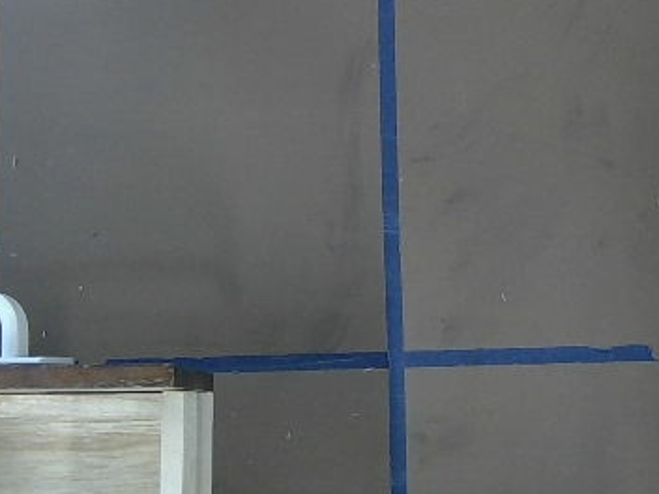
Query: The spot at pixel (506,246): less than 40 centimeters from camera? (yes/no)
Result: no
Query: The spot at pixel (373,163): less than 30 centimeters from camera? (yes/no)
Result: no
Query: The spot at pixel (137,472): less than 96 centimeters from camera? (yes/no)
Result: yes
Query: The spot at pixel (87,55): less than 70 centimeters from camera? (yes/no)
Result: yes
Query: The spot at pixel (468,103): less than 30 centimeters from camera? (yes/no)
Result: no
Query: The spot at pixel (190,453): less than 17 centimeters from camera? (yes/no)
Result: no
